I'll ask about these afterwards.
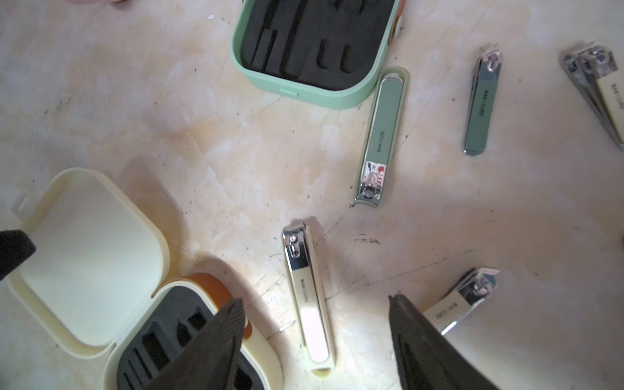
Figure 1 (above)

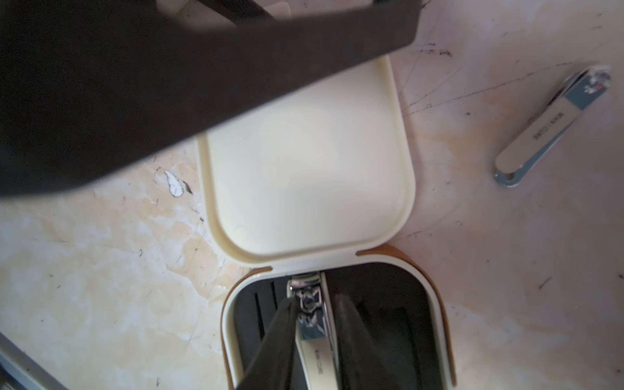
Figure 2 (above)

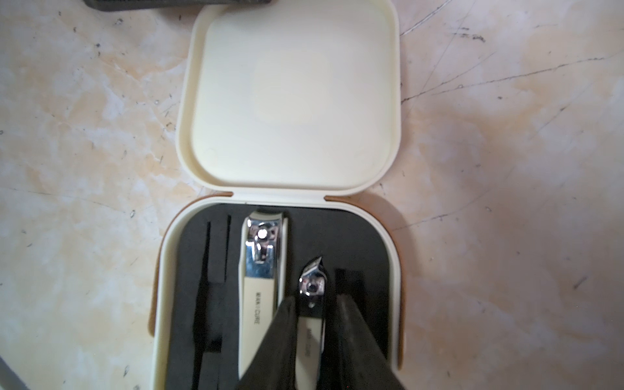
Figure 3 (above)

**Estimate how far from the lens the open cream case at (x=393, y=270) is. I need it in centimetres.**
About 10.6 cm

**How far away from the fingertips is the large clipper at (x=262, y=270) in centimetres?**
About 3.1 cm

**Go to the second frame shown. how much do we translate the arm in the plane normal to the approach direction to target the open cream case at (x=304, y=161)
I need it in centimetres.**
0.5 cm left, 4.9 cm up

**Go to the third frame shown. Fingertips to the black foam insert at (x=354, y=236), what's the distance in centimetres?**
About 3.9 cm

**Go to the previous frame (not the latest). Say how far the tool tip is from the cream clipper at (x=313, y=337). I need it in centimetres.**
About 1.0 cm

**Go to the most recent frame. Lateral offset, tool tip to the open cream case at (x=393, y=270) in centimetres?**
3.9 cm right

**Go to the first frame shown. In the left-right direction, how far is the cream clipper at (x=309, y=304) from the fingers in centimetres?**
0.2 cm left

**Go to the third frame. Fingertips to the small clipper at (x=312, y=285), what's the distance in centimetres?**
About 1.3 cm

